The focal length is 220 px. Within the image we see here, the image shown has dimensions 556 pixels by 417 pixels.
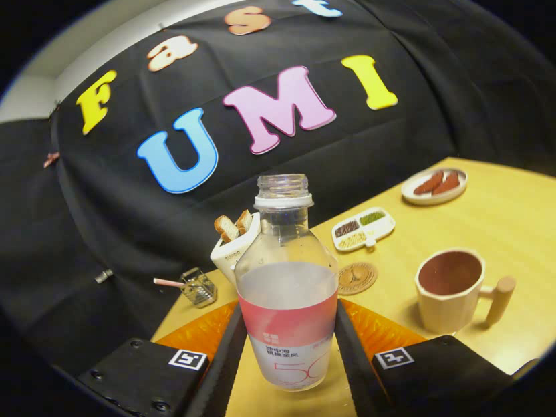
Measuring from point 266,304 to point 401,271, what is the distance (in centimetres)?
34.6

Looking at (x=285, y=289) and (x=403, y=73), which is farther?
(x=403, y=73)

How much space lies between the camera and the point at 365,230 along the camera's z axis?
0.519 m

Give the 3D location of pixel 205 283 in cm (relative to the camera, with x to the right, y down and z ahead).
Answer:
(-20.5, 23.7, 55.4)

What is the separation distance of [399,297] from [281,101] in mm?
775

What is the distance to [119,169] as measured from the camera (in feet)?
2.356

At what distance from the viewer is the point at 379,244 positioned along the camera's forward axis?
0.452 meters

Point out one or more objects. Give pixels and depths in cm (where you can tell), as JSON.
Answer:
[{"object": "white holder", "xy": [232, 246], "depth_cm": 42.7}, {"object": "divided white dish", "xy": [363, 228], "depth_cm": 53.0}, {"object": "cream cup", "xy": [450, 290]}, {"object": "yellow table", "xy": [529, 230]}, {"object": "small wire basket", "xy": [198, 287]}, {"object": "round brown coaster", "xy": [357, 278], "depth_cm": 38.2}]

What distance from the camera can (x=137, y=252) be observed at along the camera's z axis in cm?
78.6

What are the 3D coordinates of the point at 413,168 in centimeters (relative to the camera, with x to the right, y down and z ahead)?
(57.4, -20.3, 79.6)

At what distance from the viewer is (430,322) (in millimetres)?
182

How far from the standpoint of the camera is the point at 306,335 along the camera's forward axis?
0.099 meters

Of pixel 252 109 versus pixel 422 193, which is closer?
pixel 422 193

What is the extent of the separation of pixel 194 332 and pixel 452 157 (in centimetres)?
121.0

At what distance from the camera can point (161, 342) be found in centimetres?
7.5

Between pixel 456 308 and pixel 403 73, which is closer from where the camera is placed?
pixel 456 308

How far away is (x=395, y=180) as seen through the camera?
80.0cm

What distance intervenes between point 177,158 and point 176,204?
196 millimetres
